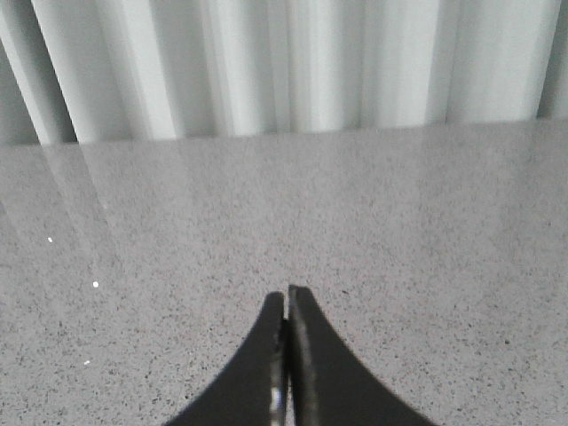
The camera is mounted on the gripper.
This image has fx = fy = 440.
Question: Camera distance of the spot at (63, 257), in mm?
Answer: 448

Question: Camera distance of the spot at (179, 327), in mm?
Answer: 357

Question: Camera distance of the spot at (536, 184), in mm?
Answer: 514

